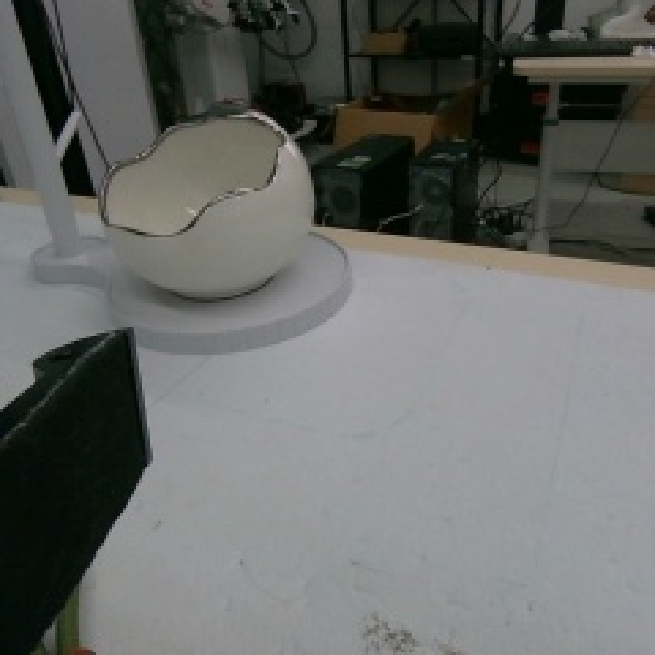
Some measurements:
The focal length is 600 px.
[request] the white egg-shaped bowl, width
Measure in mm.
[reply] Around 125mm, I'd say.
